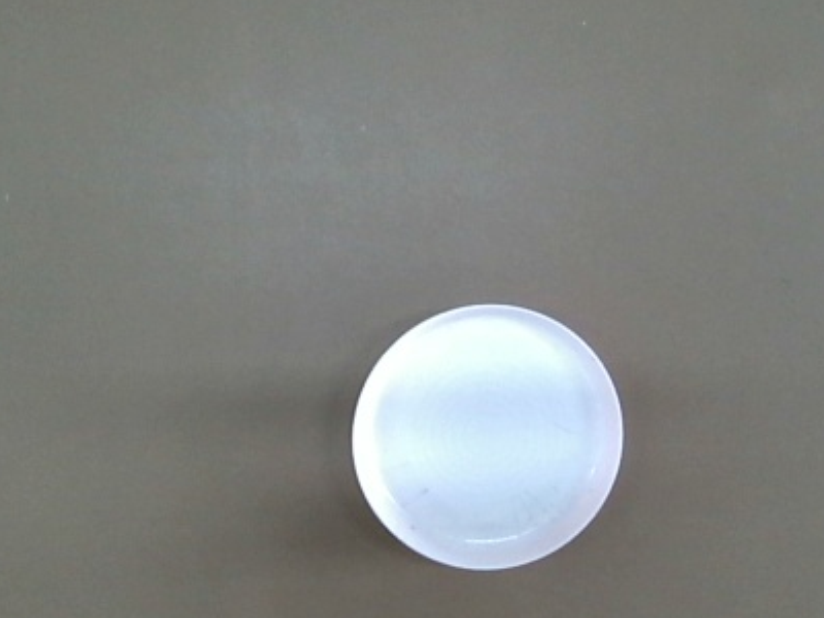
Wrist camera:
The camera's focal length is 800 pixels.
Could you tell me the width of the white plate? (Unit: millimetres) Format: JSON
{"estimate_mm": 184}
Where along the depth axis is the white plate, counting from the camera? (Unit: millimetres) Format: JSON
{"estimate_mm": 561}
